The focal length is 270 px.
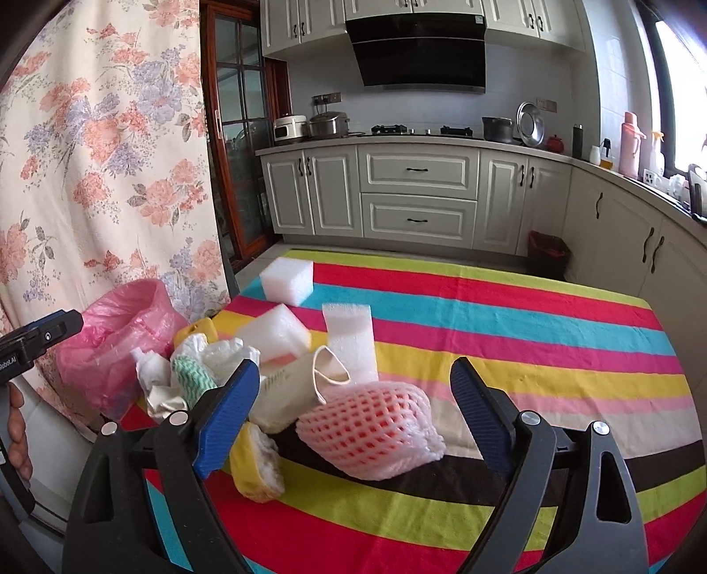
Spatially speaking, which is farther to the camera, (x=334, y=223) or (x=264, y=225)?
(x=264, y=225)

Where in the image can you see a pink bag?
[119, 335]

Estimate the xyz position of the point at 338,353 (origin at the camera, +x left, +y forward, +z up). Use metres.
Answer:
(0.017, 0.282, -0.064)

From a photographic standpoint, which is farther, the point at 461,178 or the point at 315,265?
the point at 461,178

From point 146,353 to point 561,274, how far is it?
173.7cm

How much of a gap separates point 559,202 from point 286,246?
1999mm

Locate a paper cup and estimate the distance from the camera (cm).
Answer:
(291, 389), 20.9 cm

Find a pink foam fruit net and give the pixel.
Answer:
(371,434)

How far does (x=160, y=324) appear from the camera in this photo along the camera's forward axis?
0.30 metres

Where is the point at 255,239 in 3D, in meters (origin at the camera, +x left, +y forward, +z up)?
(0.841, 2.167, 0.445)

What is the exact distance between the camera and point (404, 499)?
6.90 inches

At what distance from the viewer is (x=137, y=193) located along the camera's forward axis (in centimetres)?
43.2

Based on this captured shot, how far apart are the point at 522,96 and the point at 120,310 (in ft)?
7.84

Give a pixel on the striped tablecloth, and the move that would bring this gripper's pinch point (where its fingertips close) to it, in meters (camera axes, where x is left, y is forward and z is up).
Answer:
[530,335], offset (-0.236, 0.181, -0.022)

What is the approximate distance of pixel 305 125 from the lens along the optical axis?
70.11 inches

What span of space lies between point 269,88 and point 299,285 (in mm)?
2324

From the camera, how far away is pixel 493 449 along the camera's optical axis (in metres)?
0.07

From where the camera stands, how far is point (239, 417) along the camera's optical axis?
0.09 m

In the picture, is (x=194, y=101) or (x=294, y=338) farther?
(x=194, y=101)

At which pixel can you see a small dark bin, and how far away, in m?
[548,254], 1.186 m

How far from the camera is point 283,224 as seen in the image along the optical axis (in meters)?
2.03

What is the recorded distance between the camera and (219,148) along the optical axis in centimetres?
155.1
